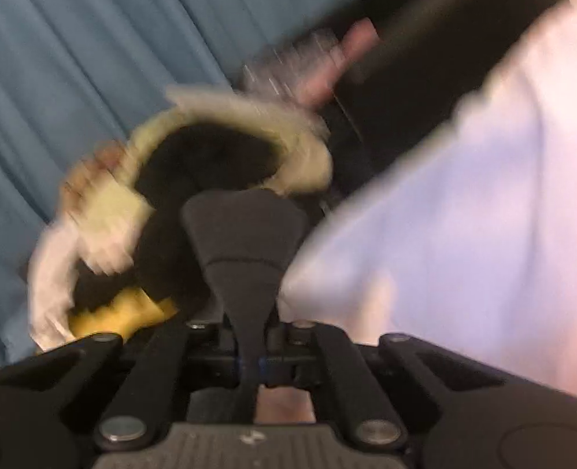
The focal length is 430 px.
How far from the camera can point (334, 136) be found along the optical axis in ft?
2.789

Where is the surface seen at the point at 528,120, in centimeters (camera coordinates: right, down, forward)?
(16.3, -7.3, 25.2)

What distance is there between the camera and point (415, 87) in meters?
0.588

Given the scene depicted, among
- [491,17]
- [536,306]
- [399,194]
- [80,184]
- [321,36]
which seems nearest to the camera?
[536,306]

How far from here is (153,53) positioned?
1.057 m

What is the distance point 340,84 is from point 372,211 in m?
0.372

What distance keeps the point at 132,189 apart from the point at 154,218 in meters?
0.125

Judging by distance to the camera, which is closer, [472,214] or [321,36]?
[472,214]

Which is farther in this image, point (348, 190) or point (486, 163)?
point (348, 190)

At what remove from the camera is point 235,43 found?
3.825 ft

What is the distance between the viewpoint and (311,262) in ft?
0.931

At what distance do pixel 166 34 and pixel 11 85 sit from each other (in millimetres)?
452

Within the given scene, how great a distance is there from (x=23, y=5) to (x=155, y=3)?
374mm

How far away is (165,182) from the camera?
744 mm

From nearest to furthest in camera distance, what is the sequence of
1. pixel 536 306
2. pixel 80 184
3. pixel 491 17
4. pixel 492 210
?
1. pixel 536 306
2. pixel 492 210
3. pixel 491 17
4. pixel 80 184

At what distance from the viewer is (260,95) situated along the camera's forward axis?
1035 millimetres

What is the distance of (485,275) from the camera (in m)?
0.192

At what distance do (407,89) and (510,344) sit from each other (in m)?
0.503

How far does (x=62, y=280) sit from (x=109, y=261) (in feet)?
0.484

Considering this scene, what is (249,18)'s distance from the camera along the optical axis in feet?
3.823

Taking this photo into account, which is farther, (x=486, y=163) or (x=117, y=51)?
(x=117, y=51)

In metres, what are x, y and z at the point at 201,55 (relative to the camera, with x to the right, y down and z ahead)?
(-0.233, -0.487, 1.091)

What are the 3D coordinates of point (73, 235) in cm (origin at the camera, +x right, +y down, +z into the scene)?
(-45.2, 0.6, 83.5)
